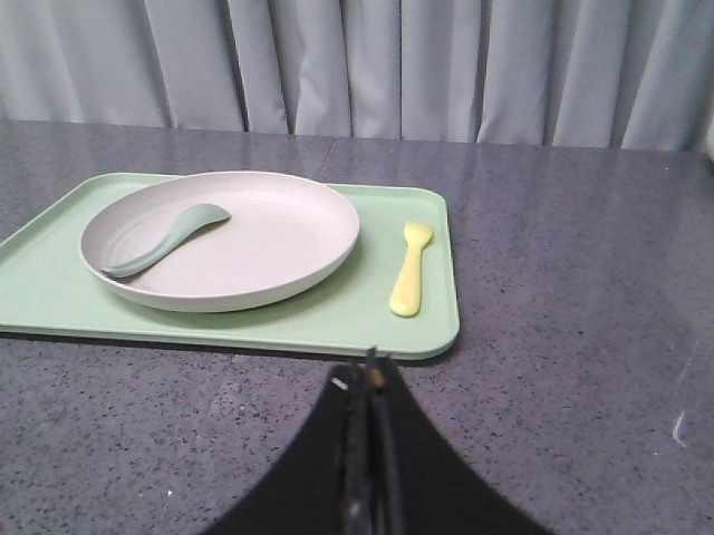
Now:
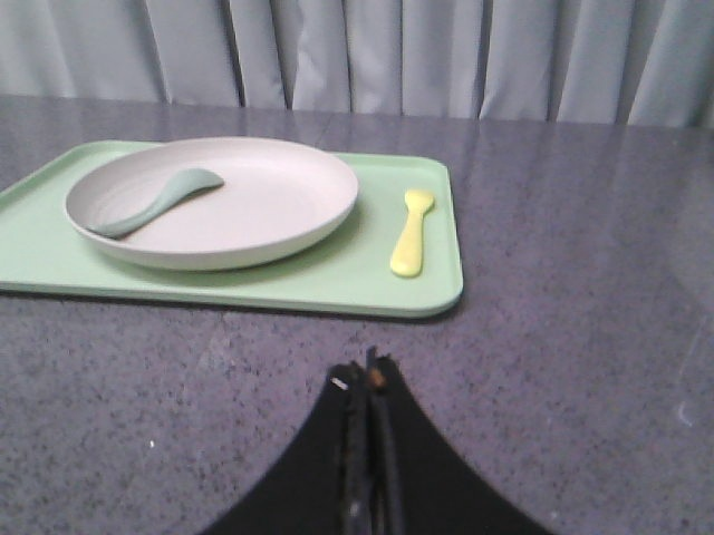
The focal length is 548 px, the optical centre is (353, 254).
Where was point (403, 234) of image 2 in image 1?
[402, 272]
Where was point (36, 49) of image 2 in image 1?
[44, 75]
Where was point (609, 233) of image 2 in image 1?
[600, 268]
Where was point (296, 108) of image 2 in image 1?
[298, 133]
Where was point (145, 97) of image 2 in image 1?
[152, 122]
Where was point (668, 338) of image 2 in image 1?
[652, 380]
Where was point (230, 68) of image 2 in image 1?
[234, 94]
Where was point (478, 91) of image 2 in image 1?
[475, 116]
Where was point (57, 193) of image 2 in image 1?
[70, 229]
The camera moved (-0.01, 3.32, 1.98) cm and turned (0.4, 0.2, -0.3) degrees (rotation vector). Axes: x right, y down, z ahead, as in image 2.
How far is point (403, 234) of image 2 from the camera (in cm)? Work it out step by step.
In image 1: (402, 272)
Lens distortion: small
Without the rotation = (402, 272) rotated by (-0.4, -0.2, 0.3) degrees = (400, 276)
Disparity in y = 276 - 234 = 42 px
Pixels from centre = 276 - 254 = 22 px
Depth = (focal length · move down - pixels from centre · move ahead) / disparity = (548 · 3.32 - 22 · 1.98) / 42 = (1819.36 - 43.56) / 42 = 1775.8 / 42 = 42.3 cm
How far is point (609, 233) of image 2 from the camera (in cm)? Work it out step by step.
In image 1: (600, 268)
Lens distortion: small
Without the rotation = (600, 268) rotated by (-0.4, -0.2, 0.3) degrees = (598, 273)
Disparity in y = 273 - 233 = 40 px
Pixels from centre = 273 - 254 = 19 px
Depth = (focal length · move down - pixels from centre · move ahead) / disparity = (548 · 3.32 - 19 · 1.98) / 40 = (1819.36 - 37.62) / 40 = 1781.74 / 40 = 44.5 cm
